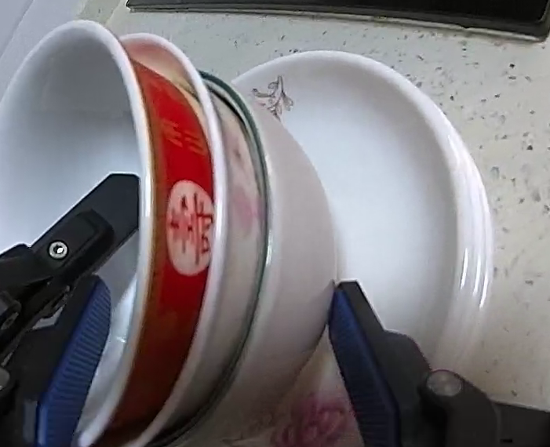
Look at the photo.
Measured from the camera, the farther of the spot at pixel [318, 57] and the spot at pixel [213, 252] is the spot at pixel [318, 57].
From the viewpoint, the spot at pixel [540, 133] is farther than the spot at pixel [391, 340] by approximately 1.5 in.
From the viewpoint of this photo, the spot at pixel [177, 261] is 3.2 in away.
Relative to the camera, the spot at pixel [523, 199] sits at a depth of 5.2 in.
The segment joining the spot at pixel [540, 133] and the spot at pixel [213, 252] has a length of 4.4 in.
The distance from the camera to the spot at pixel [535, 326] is 4.7 in.
